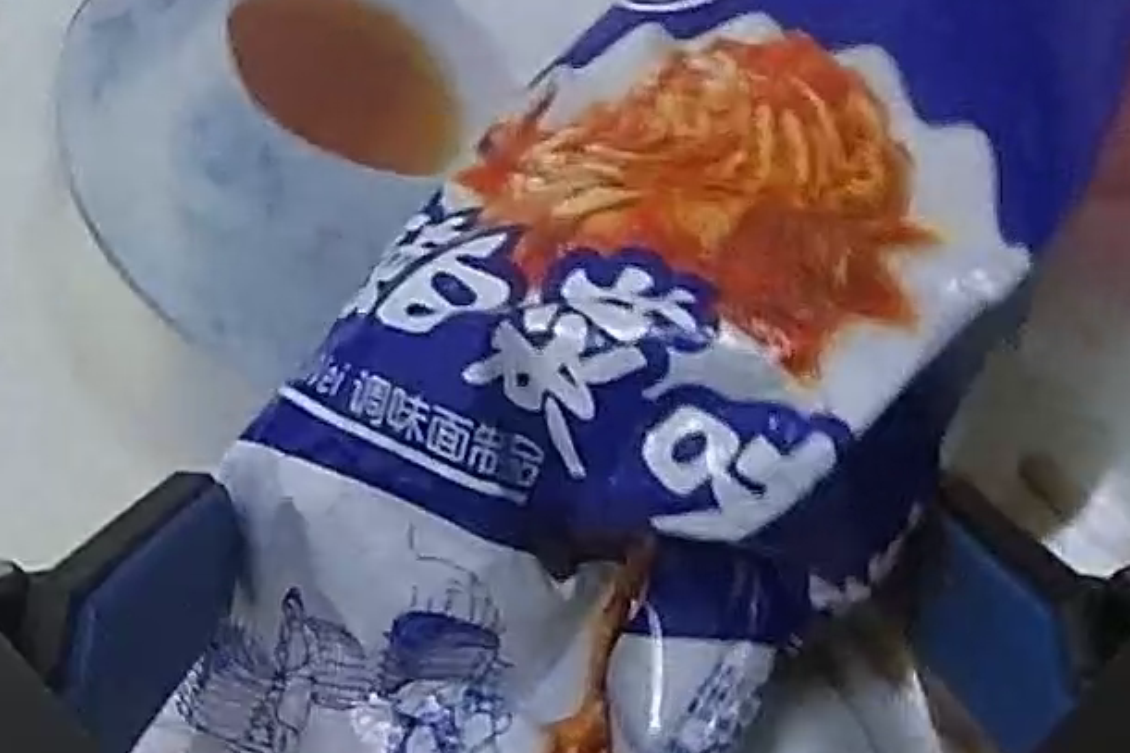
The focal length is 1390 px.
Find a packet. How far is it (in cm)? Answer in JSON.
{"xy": [629, 409], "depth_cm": 13.5}
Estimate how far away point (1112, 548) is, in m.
0.155
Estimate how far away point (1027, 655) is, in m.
0.110
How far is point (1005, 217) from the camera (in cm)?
13.5
